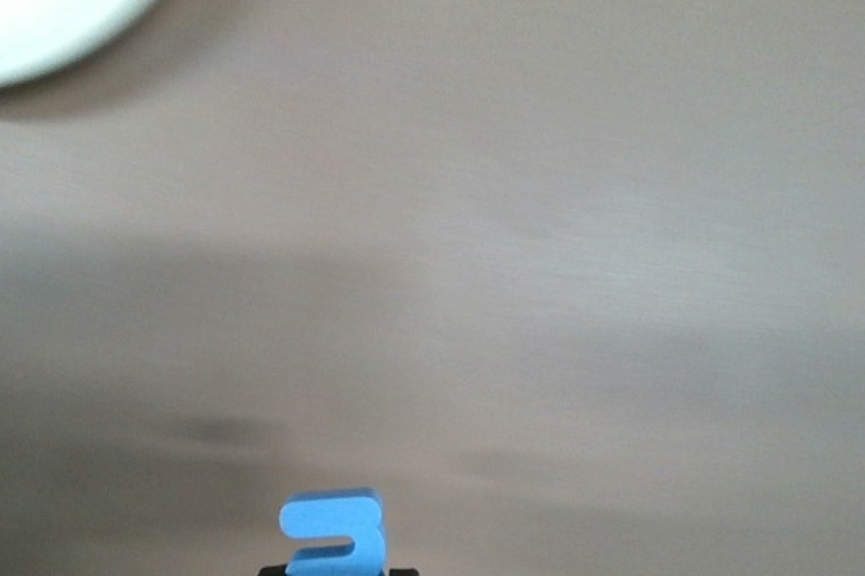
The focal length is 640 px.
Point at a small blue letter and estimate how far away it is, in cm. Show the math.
Location: (334, 566)
Edge pixels: (286, 573), (384, 563)
Span in pixels = sqrt((384 - 286)^2 + (573 - 563)^2) = 99 px
Physical span: about 2.3 cm
Distance = focal length * physical span / span in pixels = 640 * 2.3 / 99 = 14.9 cm
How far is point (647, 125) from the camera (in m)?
0.225
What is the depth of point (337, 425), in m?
0.238
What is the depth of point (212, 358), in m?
0.234
